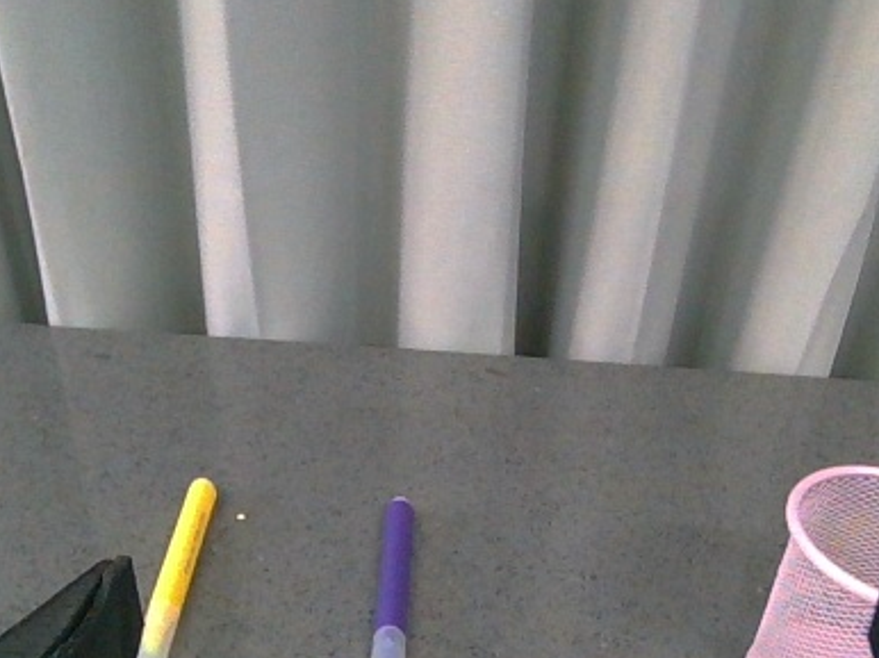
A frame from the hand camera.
Input: From the camera's view, does the cup at pixel column 807, row 647 add to the count of things on the gripper's left side?
Output: no
Input: Pushing the cup at pixel column 807, row 647 in a straight line until it touches the purple pen at pixel column 388, row 599: which way does the cup at pixel column 807, row 647 travel in the camera's view, left or right?
Output: left
